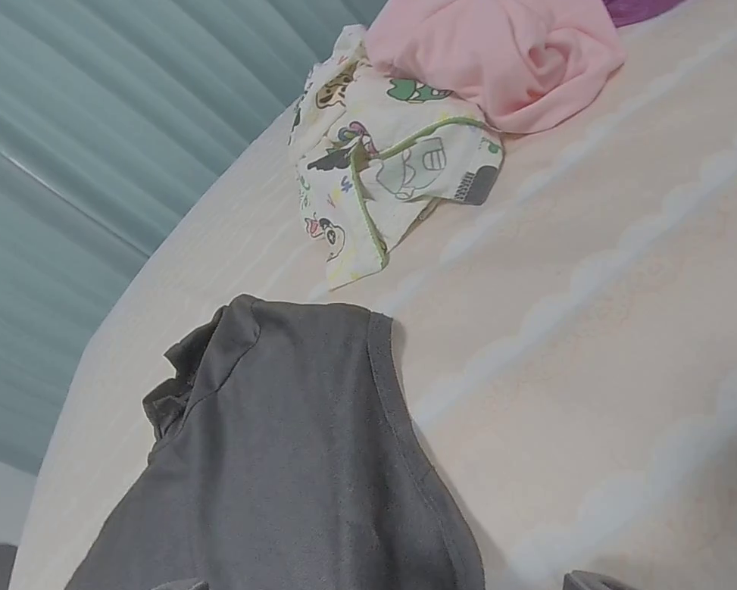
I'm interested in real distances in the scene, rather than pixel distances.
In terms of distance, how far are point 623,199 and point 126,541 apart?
414mm

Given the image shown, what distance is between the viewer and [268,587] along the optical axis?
0.482ft

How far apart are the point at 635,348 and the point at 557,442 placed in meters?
0.045

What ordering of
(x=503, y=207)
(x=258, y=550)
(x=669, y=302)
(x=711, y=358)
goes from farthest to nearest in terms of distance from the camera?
(x=503, y=207) → (x=258, y=550) → (x=669, y=302) → (x=711, y=358)

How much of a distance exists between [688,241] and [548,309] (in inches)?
2.59

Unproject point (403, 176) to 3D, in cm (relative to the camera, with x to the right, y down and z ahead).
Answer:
(2.2, -7.8, 25.9)

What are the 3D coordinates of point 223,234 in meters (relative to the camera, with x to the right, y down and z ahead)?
(-0.228, -0.101, 0.617)

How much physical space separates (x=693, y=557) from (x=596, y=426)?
0.052m

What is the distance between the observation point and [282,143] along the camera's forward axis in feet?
2.532

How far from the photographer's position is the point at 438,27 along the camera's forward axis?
24.1cm

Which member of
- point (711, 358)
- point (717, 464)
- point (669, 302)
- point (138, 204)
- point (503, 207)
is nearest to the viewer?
point (717, 464)

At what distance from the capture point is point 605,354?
130 millimetres

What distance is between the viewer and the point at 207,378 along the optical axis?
0.293m

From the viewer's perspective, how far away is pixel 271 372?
250 millimetres

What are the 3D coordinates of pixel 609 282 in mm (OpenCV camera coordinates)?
(98, -9, 148)

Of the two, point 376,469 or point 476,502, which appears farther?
point 376,469

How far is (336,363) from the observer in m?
0.200

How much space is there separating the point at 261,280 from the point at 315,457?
233 millimetres

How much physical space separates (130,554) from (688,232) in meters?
0.410

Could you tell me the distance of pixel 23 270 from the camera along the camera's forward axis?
136.2 centimetres

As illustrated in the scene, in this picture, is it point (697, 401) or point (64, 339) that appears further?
point (64, 339)

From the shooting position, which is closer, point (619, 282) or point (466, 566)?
point (466, 566)

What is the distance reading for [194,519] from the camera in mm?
211
